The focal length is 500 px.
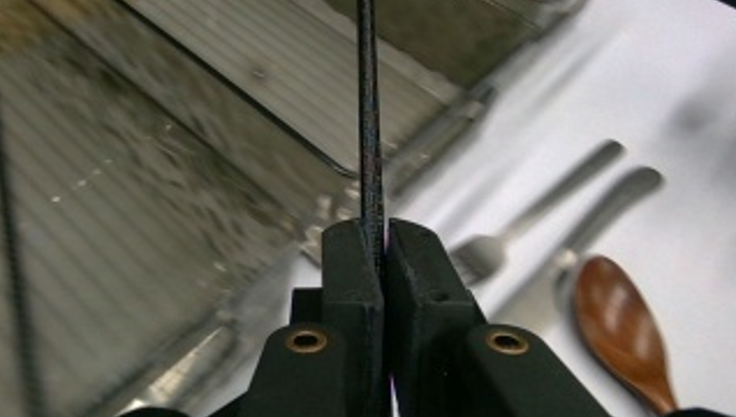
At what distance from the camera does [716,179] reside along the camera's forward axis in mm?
347

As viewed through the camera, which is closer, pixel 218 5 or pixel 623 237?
pixel 623 237

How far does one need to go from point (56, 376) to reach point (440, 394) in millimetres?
189

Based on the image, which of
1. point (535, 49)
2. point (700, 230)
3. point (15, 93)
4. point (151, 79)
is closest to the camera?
point (151, 79)

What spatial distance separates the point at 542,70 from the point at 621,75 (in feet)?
0.213

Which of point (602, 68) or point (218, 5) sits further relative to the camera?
point (602, 68)

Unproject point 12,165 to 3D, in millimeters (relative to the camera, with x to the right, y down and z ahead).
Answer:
(-184, -22, 247)

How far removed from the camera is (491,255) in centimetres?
27.2

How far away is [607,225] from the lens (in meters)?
0.304

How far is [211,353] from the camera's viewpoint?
195mm

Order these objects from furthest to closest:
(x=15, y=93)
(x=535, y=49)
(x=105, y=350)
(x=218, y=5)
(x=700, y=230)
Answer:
(x=535, y=49), (x=218, y=5), (x=700, y=230), (x=15, y=93), (x=105, y=350)

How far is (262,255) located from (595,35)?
33.1 centimetres

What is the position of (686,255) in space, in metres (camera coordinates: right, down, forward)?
(0.184, 0.028, 0.303)

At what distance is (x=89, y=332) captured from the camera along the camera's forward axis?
0.208 meters

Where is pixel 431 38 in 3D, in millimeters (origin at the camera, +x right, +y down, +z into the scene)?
(40, -108, 329)

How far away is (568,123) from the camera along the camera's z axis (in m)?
0.351

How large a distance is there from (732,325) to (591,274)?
0.092 m

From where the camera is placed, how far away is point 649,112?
14.74 inches

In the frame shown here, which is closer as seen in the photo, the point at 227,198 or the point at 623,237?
the point at 227,198

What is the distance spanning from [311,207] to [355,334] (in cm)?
14.5

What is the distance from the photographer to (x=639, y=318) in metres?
0.250

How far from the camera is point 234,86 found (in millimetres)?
203

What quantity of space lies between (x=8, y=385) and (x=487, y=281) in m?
0.223
